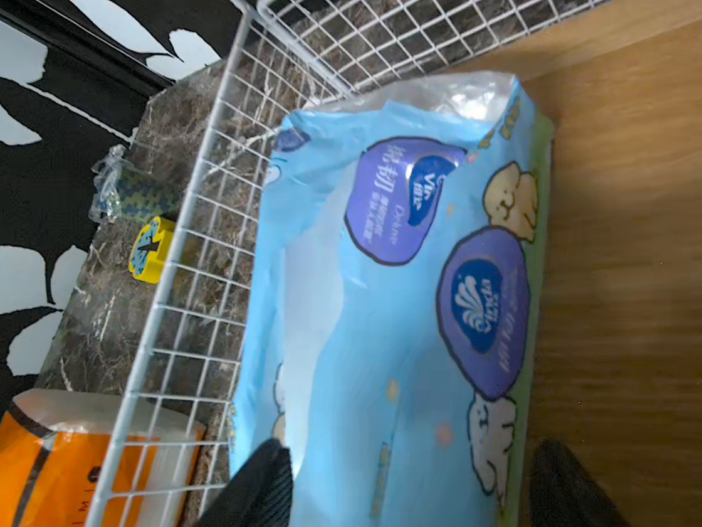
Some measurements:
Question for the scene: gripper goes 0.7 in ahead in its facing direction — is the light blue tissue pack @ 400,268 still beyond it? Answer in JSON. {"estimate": true}
